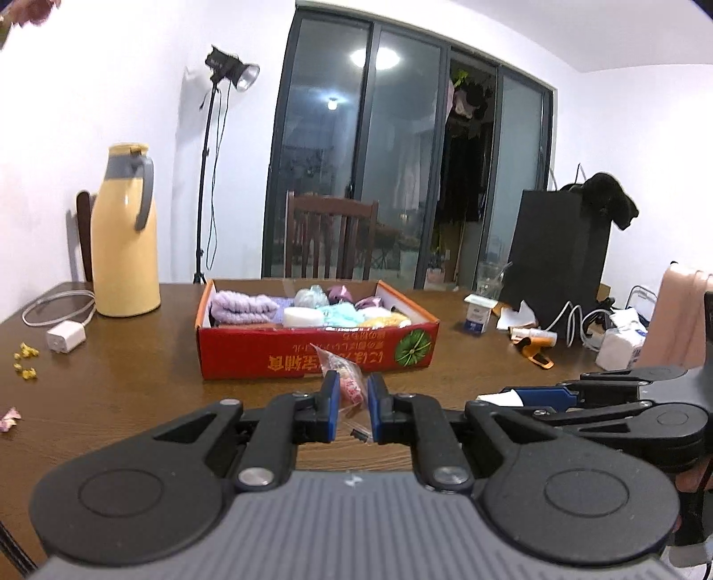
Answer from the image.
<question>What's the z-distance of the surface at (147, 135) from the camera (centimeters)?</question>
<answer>116.3</answer>
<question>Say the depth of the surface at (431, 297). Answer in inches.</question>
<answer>33.9</answer>
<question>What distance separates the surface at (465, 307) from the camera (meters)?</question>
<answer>0.800</answer>
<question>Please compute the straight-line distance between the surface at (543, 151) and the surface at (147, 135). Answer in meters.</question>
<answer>2.978</answer>
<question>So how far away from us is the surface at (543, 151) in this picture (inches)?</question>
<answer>95.9</answer>
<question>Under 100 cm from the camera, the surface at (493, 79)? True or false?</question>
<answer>false</answer>
